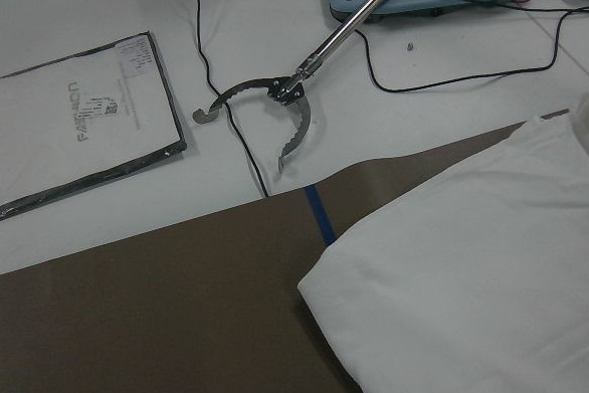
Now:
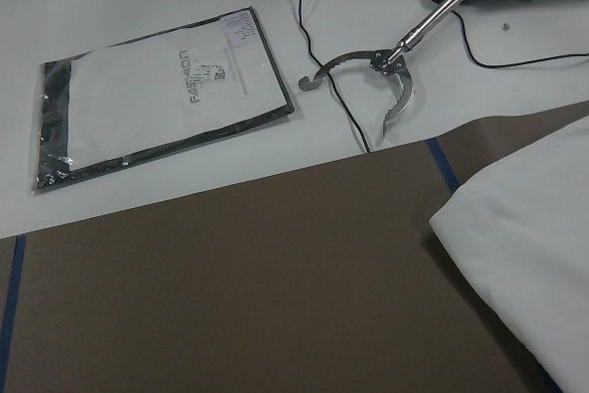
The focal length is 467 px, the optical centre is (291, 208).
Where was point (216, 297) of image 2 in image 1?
[61, 389]
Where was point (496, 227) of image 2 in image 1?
[367, 292]
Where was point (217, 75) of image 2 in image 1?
[108, 109]
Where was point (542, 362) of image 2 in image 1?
out of view
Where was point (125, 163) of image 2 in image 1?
[1, 214]
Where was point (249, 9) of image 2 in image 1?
[146, 34]
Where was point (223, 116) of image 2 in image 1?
[112, 155]
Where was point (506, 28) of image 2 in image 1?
[410, 48]
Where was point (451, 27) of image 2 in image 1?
[355, 49]
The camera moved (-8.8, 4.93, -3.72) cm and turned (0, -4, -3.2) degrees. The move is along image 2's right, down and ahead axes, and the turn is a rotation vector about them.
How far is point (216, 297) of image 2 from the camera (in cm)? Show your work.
Match in image 1: (61, 389)
Lens distortion: small
With the camera's turn undone = (61, 389) rotated by (0, 4, 3.2) degrees = (91, 371)
Shift in x = 91 − 216 = -125 px
Pixels from centre = 91 − 291 = -200 px
Depth = (focal length × move right − pixels from centre × move ahead) ÷ shift = (467 × (-8.8) − (-200) × (-3.72)) ÷ (-125) = (-4109.6 − 744) ÷ (-125) = -4853.6 ÷ (-125) = 38.8 cm
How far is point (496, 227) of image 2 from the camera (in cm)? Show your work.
Match in image 1: (367, 292)
Lens distortion: small
With the camera's turn undone = (367, 292) rotated by (0, 4, 3.2) degrees = (396, 298)
Shift in x = 396 − 496 = -100 px
Pixels from centre = 396 − 291 = 105 px
Depth = (focal length × move right − pixels from centre × move ahead) ÷ shift = (467 × (-8.8) − 105 × (-3.72)) ÷ (-100) = (-4109.6 − (-390.6)) ÷ (-100) = -3719 ÷ (-100) = 37.2 cm
